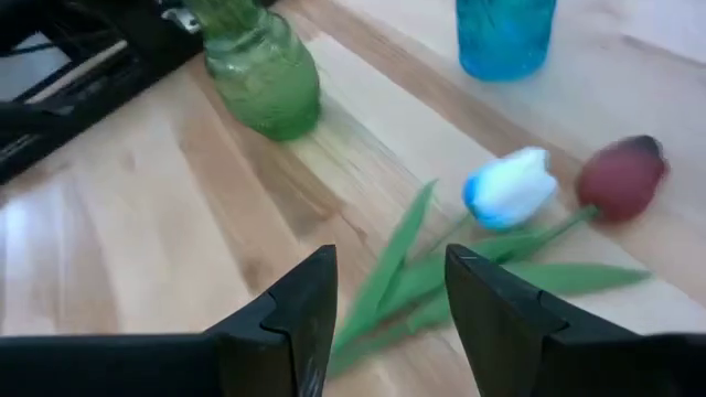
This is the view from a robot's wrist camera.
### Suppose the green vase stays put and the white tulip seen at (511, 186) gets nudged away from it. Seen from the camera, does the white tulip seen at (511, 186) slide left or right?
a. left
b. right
b.

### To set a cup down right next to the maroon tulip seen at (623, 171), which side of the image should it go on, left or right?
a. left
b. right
b.

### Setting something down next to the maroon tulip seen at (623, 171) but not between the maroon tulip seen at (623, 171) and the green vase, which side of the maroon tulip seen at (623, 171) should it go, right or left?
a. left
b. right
b.

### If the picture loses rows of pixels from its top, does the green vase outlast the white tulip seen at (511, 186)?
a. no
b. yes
a.

